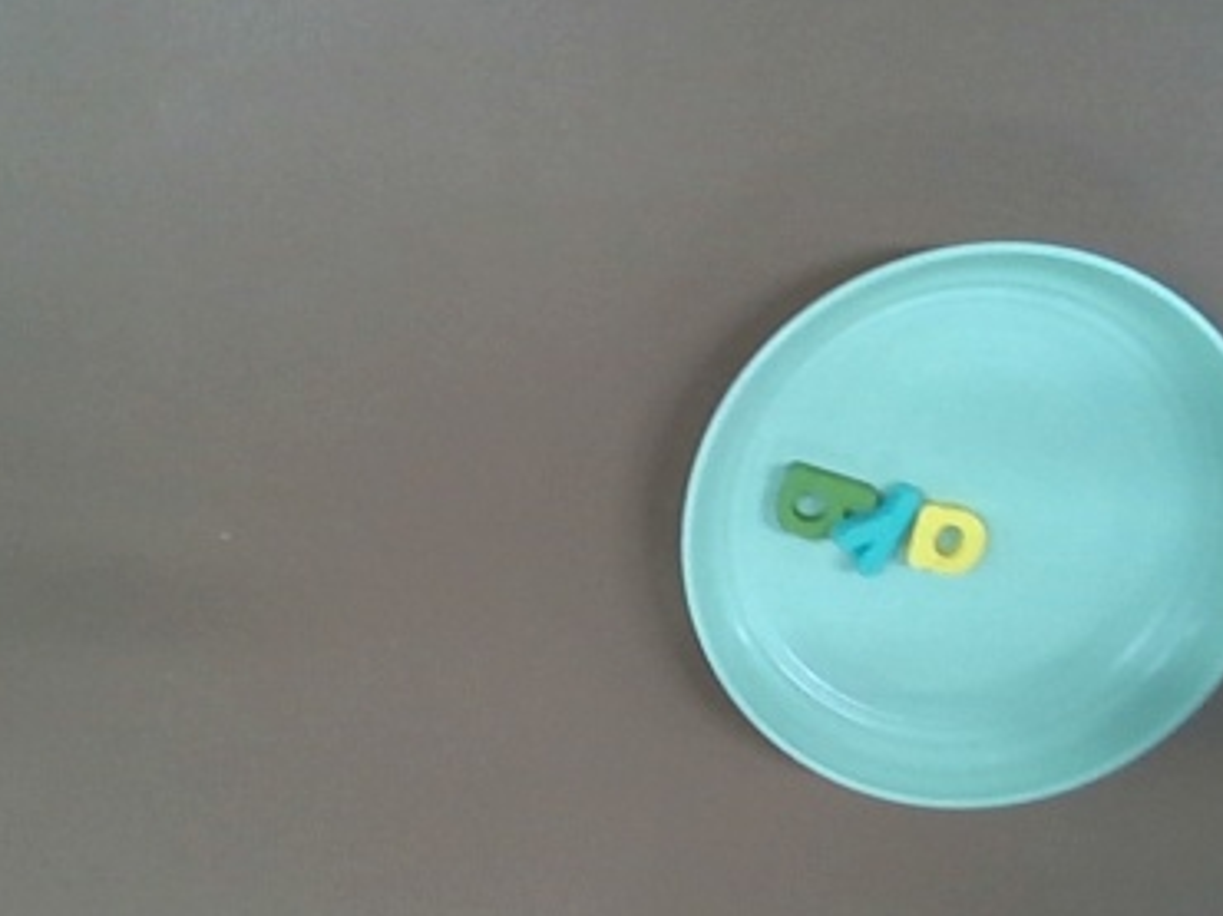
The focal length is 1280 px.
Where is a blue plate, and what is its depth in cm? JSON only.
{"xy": [1023, 381], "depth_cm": 42.8}
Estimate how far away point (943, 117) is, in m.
0.406
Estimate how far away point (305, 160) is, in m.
0.423
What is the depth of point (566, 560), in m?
0.467
